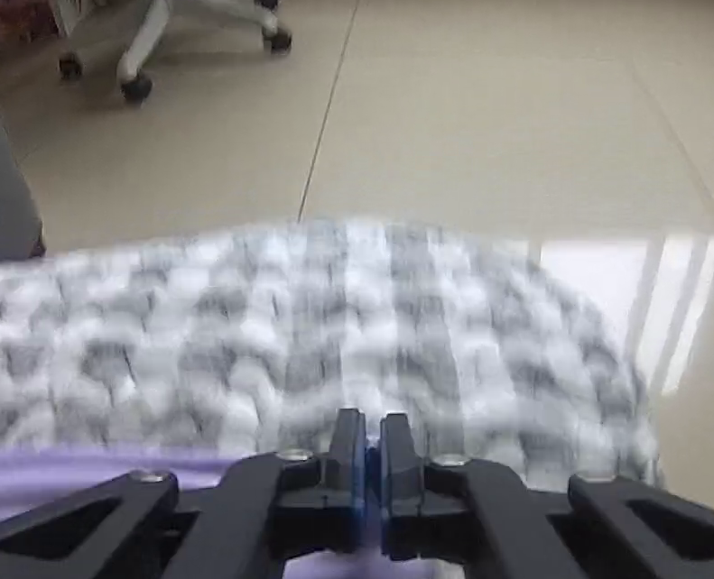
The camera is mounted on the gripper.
Could you estimate how far the spot at pixel (399,362) is from the camera? No need to be exact. Say it as you would aloud.
twenty-one centimetres
Can you tell how far the quilt near (156,333) is from the camera? No need to be exact. Say it as you would aloud.
twenty-two centimetres
Looking at this photo, what's the depth of the spot at pixel (711,353)? No need to be exact. Say it as you would aloud.
sixty-seven centimetres
Camera distance of the spot at pixel (209,170)? No need to be exact. Say it as you would aloud.
one hundred six centimetres
Seen from the camera, which is farther off, the spot at pixel (190,178) or the spot at pixel (466,12)?
the spot at pixel (466,12)
